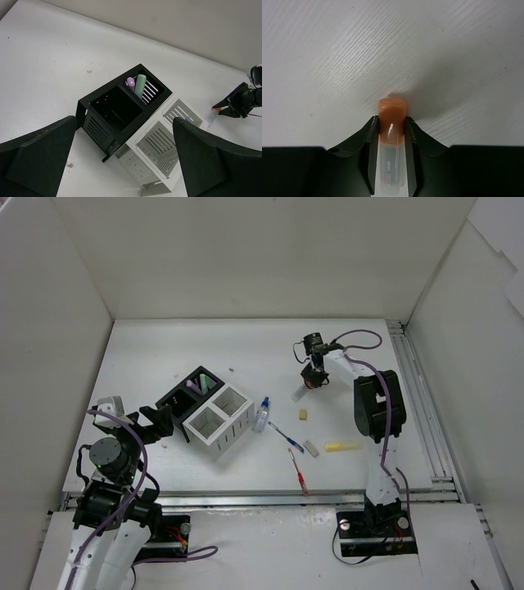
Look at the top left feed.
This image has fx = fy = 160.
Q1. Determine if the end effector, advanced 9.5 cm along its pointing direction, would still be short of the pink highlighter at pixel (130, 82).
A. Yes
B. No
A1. A

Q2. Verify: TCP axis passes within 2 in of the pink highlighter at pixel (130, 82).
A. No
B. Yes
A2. A

